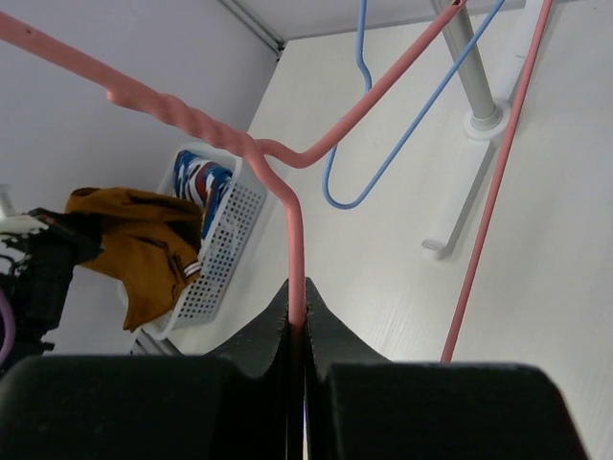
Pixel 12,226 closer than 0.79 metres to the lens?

Yes

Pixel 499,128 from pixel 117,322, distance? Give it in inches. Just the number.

31.8

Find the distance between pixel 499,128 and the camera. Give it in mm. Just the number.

442

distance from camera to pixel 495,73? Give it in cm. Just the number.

49.2

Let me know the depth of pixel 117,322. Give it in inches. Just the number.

32.0

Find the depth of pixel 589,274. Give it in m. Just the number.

0.363

